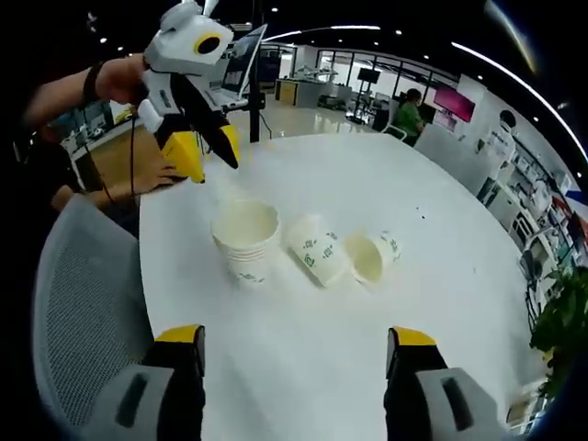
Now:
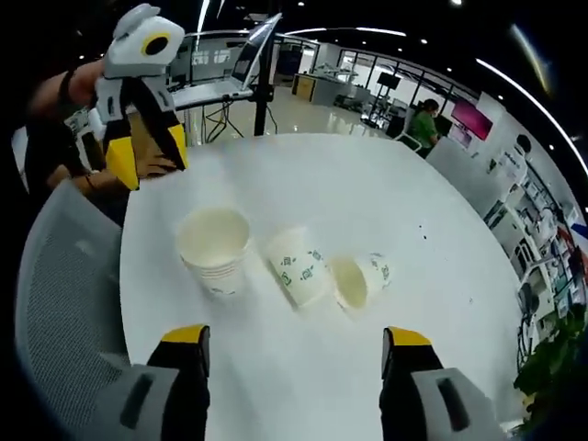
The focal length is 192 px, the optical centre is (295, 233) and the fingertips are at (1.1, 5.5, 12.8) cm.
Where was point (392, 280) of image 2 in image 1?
[402, 253]
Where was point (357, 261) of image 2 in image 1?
[371, 238]
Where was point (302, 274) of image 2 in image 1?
[324, 252]
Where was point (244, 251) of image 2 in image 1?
[275, 234]
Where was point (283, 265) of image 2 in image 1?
[305, 248]
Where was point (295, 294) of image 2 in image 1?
[318, 272]
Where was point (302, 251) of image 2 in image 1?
[320, 234]
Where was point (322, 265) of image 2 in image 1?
[339, 244]
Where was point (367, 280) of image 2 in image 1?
[380, 252]
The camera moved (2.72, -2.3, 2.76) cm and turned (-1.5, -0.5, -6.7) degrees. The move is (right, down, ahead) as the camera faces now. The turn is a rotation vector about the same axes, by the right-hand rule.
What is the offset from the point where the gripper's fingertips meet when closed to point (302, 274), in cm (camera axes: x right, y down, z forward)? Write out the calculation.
Same point in image 1: (324, 252)
Lens distortion: small
With the camera's turn undone = (324, 252) rotated by (1.5, 0.5, 6.7) degrees = (324, 250)
Parallax in y = 250 - 274 = -24 px
Pixels from centre = 250 - 233 = 17 px
Depth = (focal length * move down - pixels from centre * move ahead) / parallax = (192 * (-2.3) - 17 * 2.76) / (-24) = (-441.6 - 46.92) / (-24) = -488.52 / (-24) = 20.4 cm
Right of the camera = (x - centre x) * depth / focal length = (302 - 295) * 20.4 / 192 = 0.7 cm
Down from the camera = (y - centre y) * depth / focal length = (274 - 233) * 20.4 / 192 = 4.4 cm
Offset = (right, down, depth) - fingertips = (0.7, 4.4, 20.4) - (1.1, 5.5, 12.8) = (-0.4, -1.1, 7.6) cm
Between the fingers? no
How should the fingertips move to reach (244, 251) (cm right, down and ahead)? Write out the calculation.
Same point in image 1: (275, 234)
Lens distortion: small
With the camera's turn undone = (275, 234) rotated by (1.5, 0.5, 6.7) degrees = (277, 227)
Parallax in x = 277 - 244 = 33 px
Pixels from centre = 277 - 295 = -18 px
Depth = (focal length * move right - pixels from centre * move ahead) / parallax = (192 * 2.72 - (-18) * 2.76) / 33 = (522.24 - (-49.68)) / 33 = 571.92 / 33 = 17.3 cm
Right of the camera = (x - centre x) * depth / focal length = (244 - 295) * 17.3 / 192 = -4.6 cm
Down from the camera = (y - centre y) * depth / focal length = (251 - 233) * 17.3 / 192 = 1.6 cm
Offset = (right, down, depth) - fingertips = (-4.6, 1.6, 17.3) - (1.1, 5.5, 12.8) = (-5.7, -3.9, 4.5) cm
Between the fingers? no
